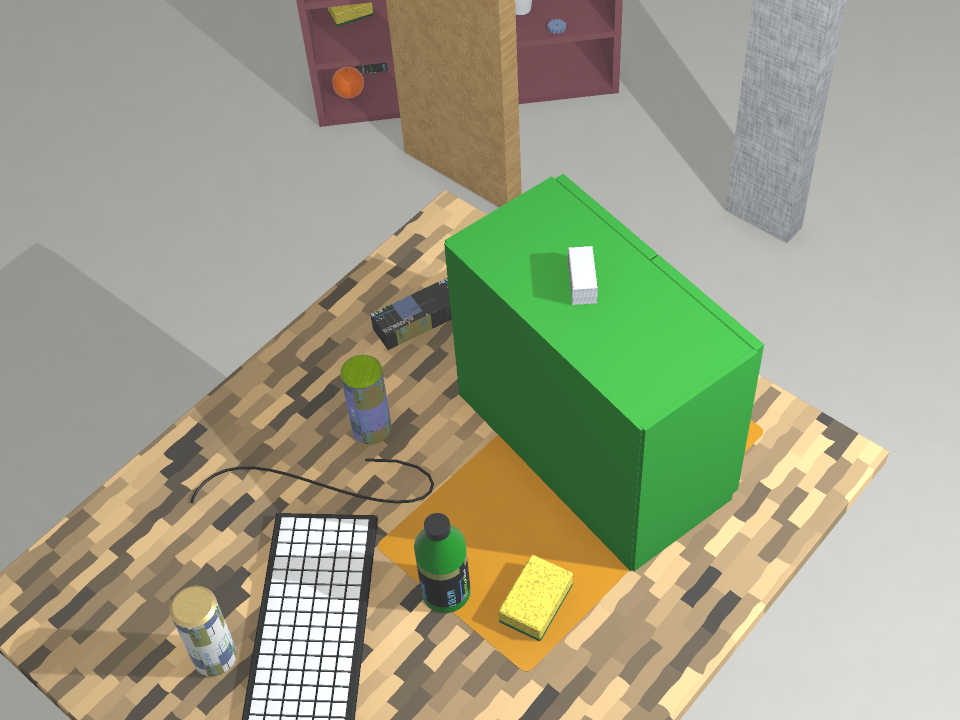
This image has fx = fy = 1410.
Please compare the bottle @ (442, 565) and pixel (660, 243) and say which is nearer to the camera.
the bottle @ (442, 565)
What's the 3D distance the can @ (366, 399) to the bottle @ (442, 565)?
0.27 metres
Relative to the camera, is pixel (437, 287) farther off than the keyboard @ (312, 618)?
yep
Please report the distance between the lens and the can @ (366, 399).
1.79 metres
